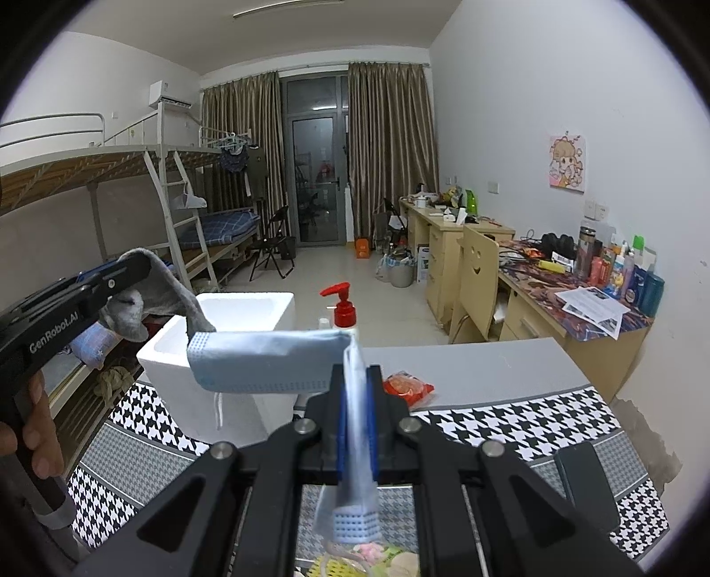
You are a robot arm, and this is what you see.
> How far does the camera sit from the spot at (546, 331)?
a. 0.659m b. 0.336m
a
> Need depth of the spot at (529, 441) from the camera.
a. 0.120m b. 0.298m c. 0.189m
b
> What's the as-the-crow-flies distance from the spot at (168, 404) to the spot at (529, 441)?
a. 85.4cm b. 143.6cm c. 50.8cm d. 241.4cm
c
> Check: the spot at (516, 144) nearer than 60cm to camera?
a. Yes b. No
b
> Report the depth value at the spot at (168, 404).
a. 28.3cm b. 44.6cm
a
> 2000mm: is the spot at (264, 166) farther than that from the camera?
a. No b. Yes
b
